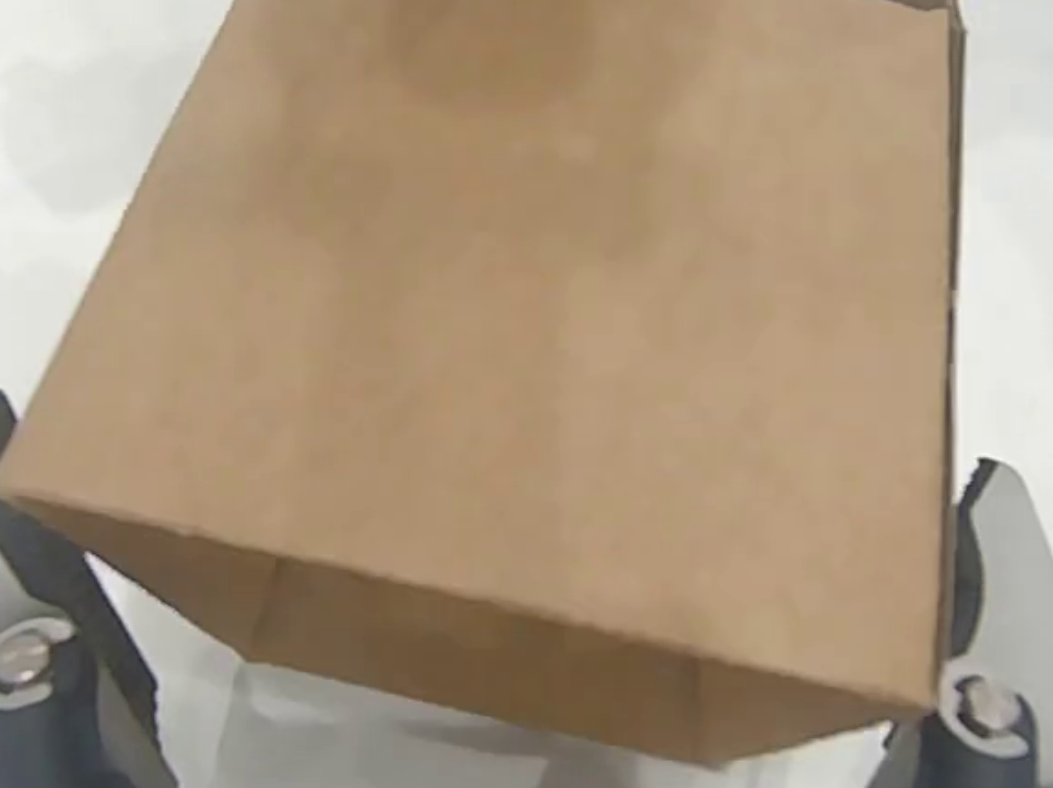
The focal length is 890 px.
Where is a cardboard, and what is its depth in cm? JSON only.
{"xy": [508, 349], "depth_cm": 8.6}
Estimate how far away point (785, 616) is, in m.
0.077
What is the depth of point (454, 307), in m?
0.087
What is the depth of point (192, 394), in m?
0.083
